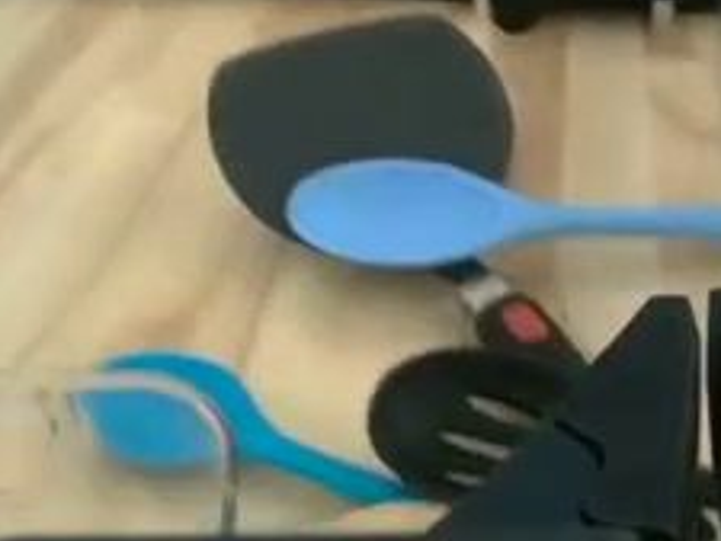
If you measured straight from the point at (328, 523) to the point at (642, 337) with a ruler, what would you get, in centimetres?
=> 26.6 cm.
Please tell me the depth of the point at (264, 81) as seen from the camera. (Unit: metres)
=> 0.452 m.
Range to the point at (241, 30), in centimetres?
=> 60.7 cm.
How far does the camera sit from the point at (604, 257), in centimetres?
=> 43.2 cm.
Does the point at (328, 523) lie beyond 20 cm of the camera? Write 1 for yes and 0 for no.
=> 1
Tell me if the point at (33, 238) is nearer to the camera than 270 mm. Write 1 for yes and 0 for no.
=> 0
